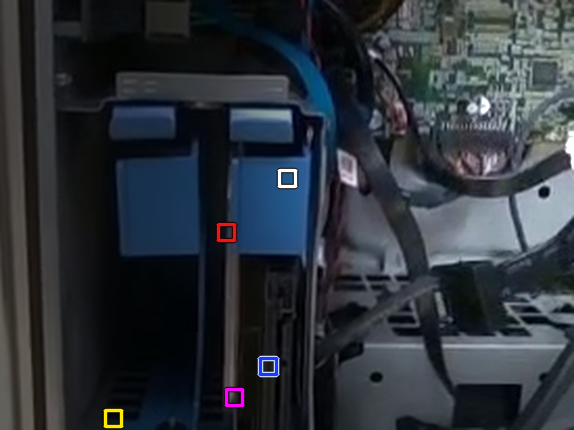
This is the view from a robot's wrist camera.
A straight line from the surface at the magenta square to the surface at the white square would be 6.7 cm long.
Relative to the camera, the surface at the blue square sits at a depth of 23.5 cm.
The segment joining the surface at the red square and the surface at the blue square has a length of 4.0 cm.
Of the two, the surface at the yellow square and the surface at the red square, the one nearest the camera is the surface at the red square.
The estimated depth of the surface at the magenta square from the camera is 23.7 cm.
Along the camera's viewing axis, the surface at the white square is 21.8 cm out.
